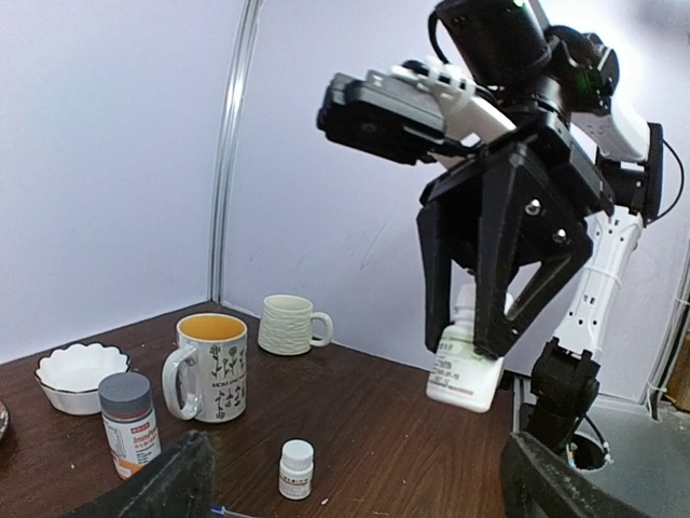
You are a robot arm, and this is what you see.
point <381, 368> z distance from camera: 628 mm
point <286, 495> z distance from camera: 310 mm
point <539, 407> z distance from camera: 414 mm
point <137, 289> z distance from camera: 672 mm
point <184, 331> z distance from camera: 406 mm
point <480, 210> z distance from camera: 181 mm
